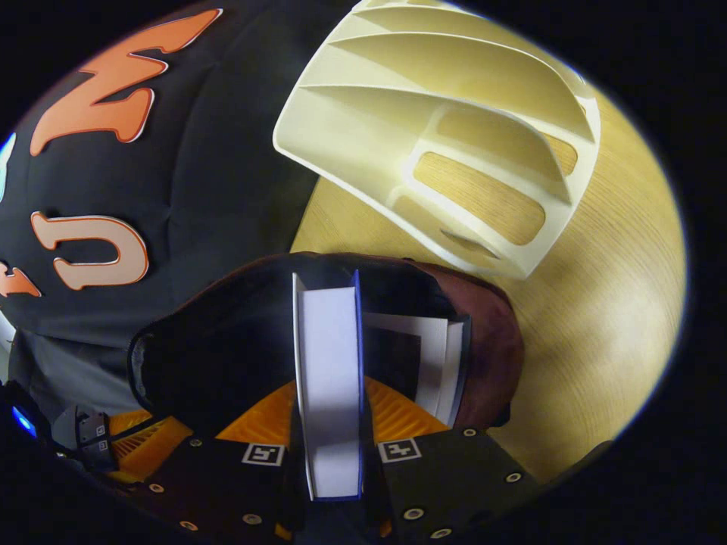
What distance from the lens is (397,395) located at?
11.7 cm

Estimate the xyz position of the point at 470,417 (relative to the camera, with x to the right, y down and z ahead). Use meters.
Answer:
(0.109, 0.150, 0.175)

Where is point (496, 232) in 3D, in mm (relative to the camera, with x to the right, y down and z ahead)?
(135, -46, 217)

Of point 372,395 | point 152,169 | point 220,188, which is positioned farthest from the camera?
point 220,188

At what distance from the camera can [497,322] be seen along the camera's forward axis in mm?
194

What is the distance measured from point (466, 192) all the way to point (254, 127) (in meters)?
0.37

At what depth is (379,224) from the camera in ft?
1.21

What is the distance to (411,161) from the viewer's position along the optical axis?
290 mm

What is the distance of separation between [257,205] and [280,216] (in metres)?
0.07

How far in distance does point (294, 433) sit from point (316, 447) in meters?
0.04

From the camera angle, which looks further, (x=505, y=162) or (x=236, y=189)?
(x=236, y=189)

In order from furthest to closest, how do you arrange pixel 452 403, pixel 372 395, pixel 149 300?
1. pixel 149 300
2. pixel 452 403
3. pixel 372 395

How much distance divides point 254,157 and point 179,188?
0.16 meters

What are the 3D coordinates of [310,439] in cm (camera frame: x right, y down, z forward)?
(-2.4, 10.4, 10.2)

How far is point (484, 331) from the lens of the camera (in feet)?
0.64

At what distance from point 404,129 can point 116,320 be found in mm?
907

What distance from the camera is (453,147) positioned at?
0.24 m

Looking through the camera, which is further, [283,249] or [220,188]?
[283,249]

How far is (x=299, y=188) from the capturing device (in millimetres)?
492

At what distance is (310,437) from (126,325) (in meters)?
0.79

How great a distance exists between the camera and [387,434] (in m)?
0.08

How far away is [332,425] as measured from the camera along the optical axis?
0.11 meters

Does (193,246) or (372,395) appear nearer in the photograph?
(372,395)
